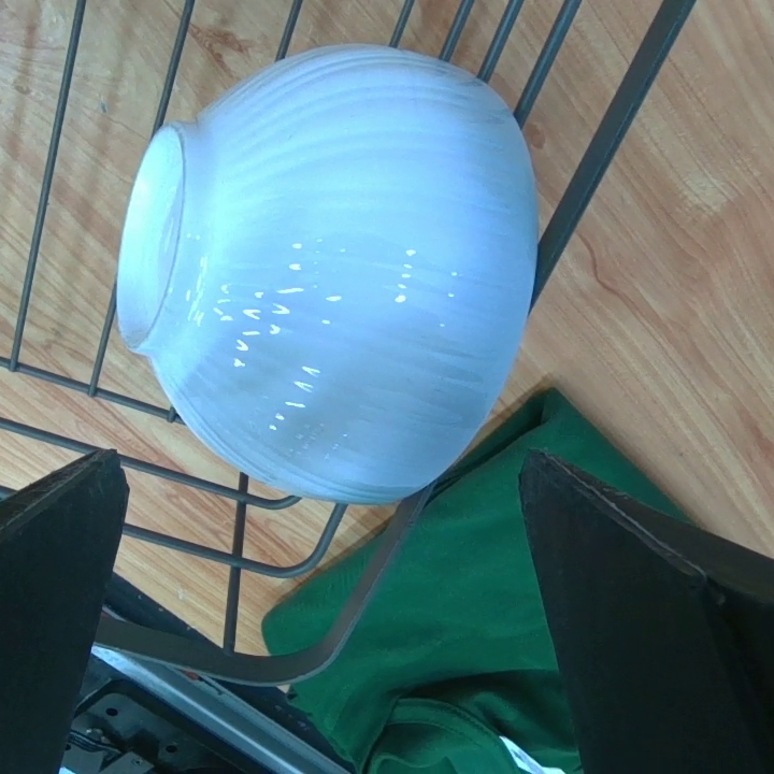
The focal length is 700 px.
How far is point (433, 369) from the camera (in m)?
0.139
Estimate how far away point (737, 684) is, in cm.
7.0
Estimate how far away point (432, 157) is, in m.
0.136
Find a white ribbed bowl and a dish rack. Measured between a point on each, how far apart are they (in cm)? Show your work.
White ribbed bowl: pixel (329, 232), depth: about 13.4 cm
Dish rack: pixel (262, 670), depth: about 19.6 cm
Difference in the image plane: about 11.2 cm
Depth difference = 19.6 - 13.4 = 6.2 cm
Straight-line distance = sqrt(difference in the image plane^2 + depth difference^2) = sqrt(11.2^2 + 6.2^2) = 12.8 cm
